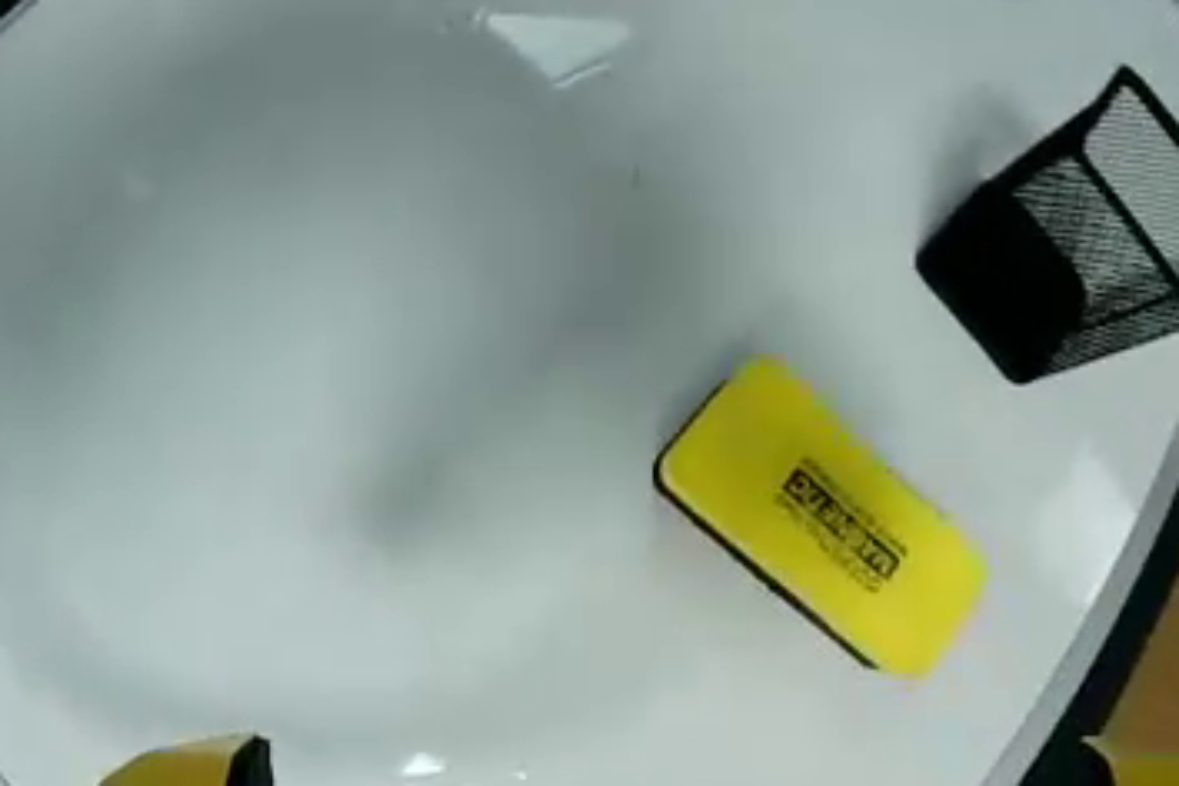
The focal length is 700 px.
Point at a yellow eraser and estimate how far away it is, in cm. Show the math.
Pixel: (767, 474)
Edge pixels: (771, 584), (883, 466)
Size in the image = √((883 - 771)² + (584 - 466)²) = 163 px
Real size ≈ 5.0 cm
Depth = focal length × real size / size in the image = 700 × 5.0 / 163 = 21.5 cm
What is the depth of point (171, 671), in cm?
17.3
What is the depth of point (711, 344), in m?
0.233
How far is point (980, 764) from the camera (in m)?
0.234
